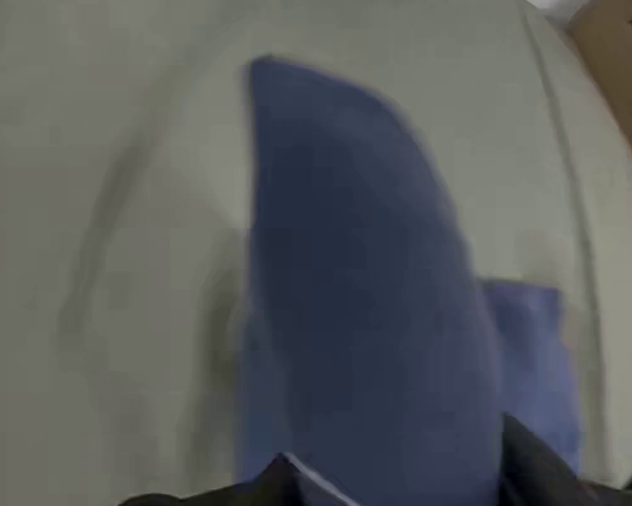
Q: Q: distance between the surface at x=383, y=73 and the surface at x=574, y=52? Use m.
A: About 0.897 meters
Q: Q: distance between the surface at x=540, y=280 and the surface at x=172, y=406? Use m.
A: About 0.356 meters
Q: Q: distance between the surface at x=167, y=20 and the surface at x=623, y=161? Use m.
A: About 0.934 meters
